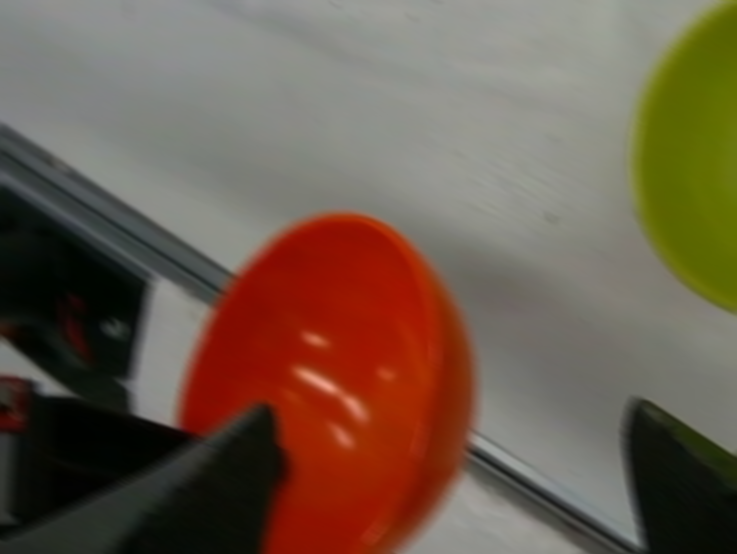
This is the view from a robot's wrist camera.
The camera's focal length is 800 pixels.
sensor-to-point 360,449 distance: 26.9 centimetres
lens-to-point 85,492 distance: 23.4 centimetres
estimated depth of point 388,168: 41.2 centimetres
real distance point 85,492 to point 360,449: 8.5 centimetres
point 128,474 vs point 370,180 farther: Point 370,180
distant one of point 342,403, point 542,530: Point 542,530
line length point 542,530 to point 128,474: 20.6 centimetres
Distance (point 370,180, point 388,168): 1.3 centimetres
